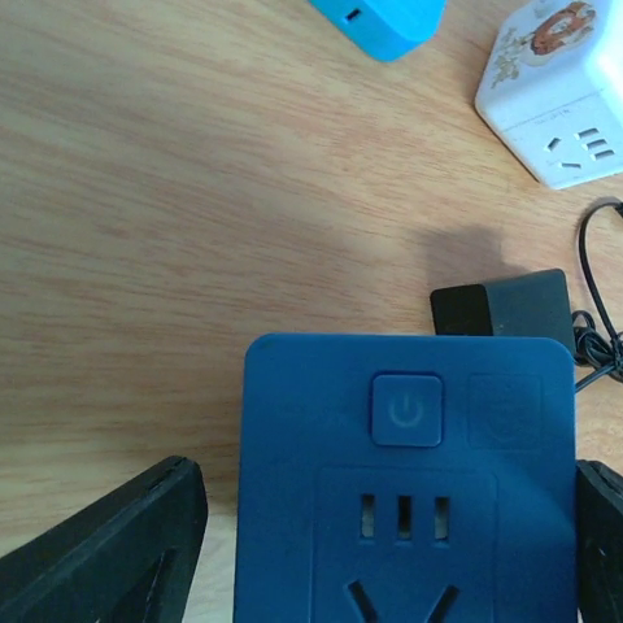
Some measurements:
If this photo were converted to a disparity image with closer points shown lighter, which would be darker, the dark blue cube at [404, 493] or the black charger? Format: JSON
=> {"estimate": "the black charger"}
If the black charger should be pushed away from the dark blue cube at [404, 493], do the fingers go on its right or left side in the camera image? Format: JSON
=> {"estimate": "left"}
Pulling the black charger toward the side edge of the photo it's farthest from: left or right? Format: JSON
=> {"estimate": "left"}
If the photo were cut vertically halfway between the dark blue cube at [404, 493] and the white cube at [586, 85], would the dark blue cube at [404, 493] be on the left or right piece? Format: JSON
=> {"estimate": "left"}
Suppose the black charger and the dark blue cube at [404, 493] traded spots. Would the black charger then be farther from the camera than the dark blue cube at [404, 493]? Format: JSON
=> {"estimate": "no"}
